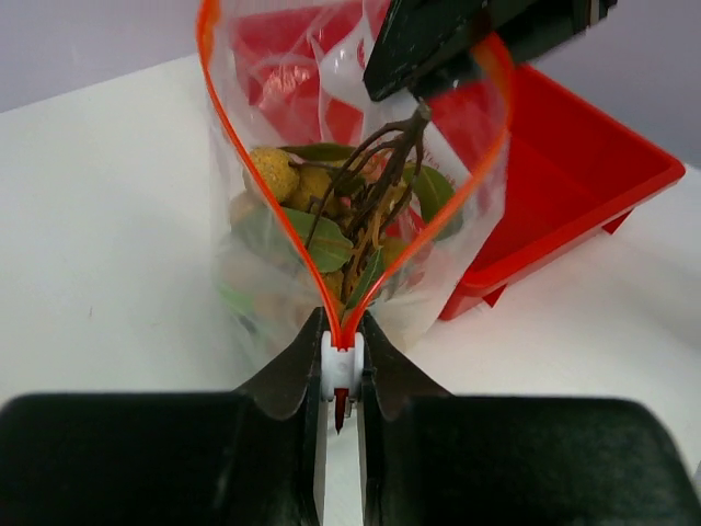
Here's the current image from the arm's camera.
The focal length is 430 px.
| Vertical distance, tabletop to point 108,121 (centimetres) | 0.0 |
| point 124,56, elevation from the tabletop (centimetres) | 2.3 |
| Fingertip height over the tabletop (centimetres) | 17.0 |
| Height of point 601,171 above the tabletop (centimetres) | 3.1 |
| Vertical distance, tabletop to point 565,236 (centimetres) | 7.4 |
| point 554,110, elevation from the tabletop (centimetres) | 5.5 |
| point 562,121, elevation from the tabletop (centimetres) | 5.1 |
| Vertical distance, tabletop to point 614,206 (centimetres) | 7.4 |
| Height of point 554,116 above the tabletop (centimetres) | 5.0 |
